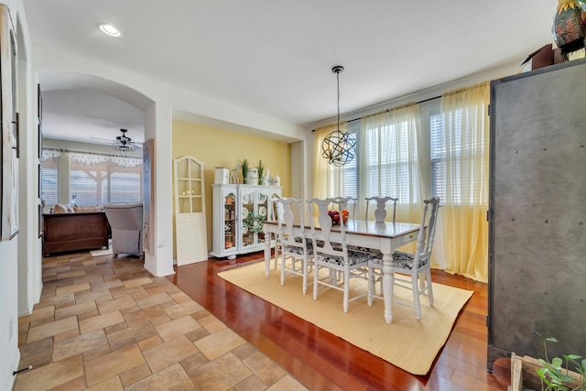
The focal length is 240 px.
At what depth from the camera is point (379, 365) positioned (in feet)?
5.20

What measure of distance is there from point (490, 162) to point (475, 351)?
1324 mm

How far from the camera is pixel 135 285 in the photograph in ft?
9.82

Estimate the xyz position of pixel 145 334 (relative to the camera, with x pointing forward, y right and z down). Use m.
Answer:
(1.95, -1.18, 1.11)

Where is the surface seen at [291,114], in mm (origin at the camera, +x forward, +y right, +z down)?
(4613, -26, -1542)

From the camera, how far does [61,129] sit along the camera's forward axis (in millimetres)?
5695

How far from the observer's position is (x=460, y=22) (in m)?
2.17

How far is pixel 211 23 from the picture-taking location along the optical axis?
2197 millimetres

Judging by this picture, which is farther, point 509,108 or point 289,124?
point 289,124

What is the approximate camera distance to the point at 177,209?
3955mm

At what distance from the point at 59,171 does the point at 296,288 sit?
25.1ft

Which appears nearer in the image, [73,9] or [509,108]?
[509,108]

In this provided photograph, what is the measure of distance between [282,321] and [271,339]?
264 mm

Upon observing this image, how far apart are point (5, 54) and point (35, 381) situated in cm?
181

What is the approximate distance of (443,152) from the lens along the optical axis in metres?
3.44

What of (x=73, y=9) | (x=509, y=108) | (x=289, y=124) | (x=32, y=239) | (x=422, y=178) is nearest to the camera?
(x=509, y=108)

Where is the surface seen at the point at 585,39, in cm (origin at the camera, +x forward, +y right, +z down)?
(127, 153, -81)

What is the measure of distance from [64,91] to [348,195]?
4.87 m

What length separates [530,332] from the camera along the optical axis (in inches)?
53.2

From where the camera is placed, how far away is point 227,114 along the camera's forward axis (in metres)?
4.07

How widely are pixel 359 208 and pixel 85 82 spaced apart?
428 centimetres

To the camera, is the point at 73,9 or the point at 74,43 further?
the point at 74,43

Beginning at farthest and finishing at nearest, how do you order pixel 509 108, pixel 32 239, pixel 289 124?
pixel 289 124, pixel 32 239, pixel 509 108
